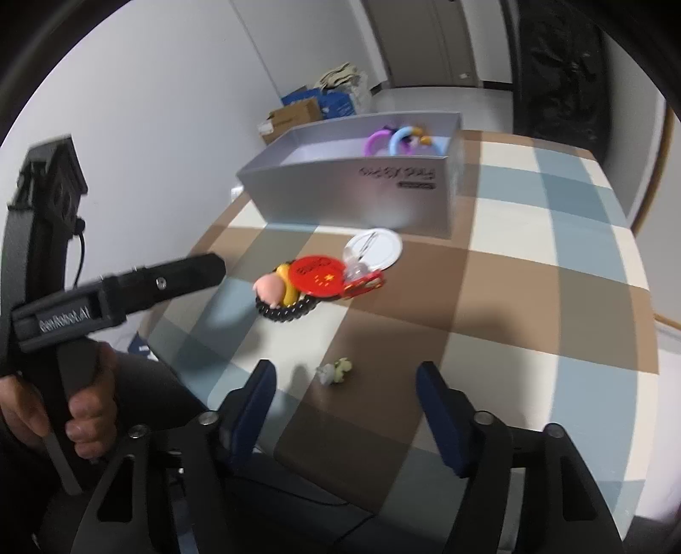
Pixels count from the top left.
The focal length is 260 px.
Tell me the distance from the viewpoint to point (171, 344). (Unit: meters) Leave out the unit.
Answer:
0.194
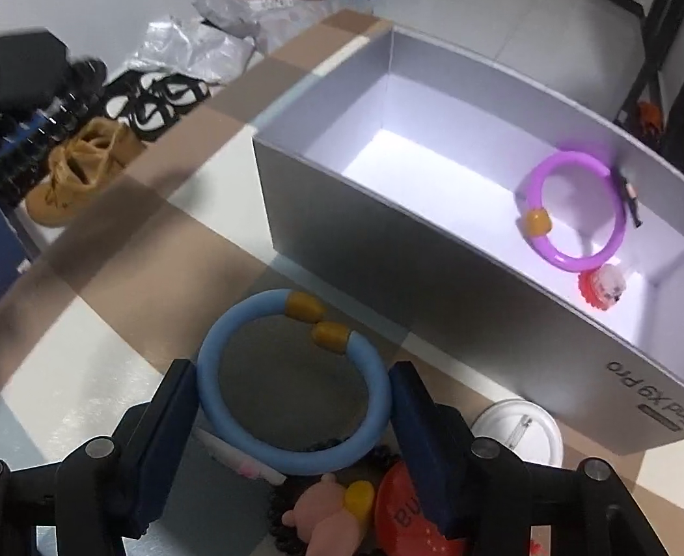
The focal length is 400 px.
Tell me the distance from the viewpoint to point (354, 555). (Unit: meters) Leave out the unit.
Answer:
0.110
